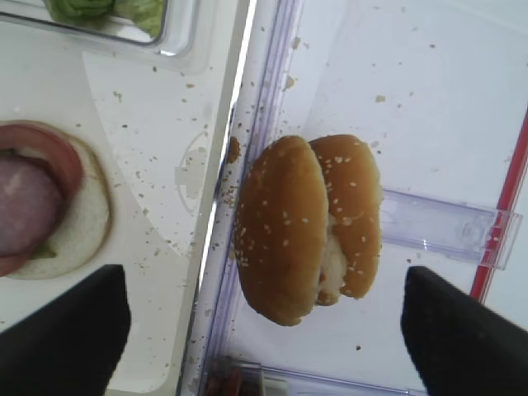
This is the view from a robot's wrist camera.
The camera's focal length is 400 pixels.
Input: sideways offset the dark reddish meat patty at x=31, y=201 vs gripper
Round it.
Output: It comes to 12 cm to the left.
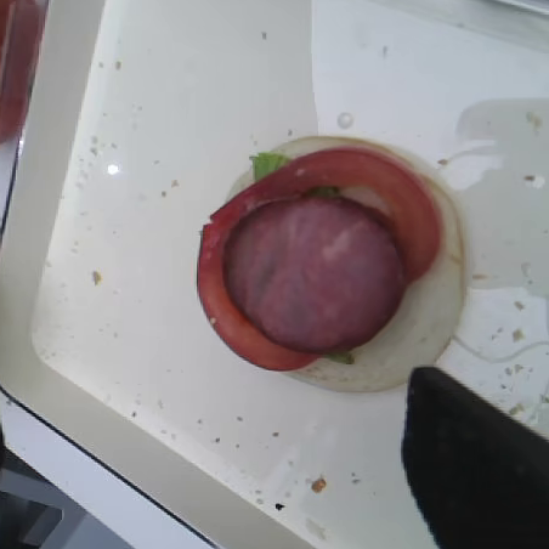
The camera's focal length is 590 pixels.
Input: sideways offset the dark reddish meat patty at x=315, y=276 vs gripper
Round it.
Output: It comes to 4 cm to the right.
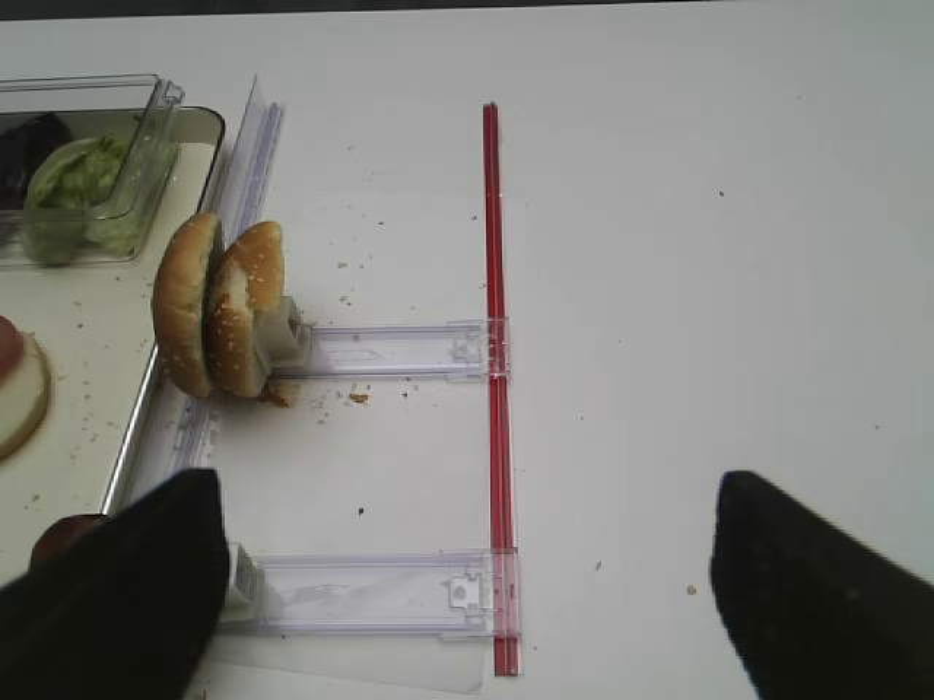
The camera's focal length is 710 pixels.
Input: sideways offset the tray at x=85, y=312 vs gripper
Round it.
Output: It comes to 23 cm to the left.
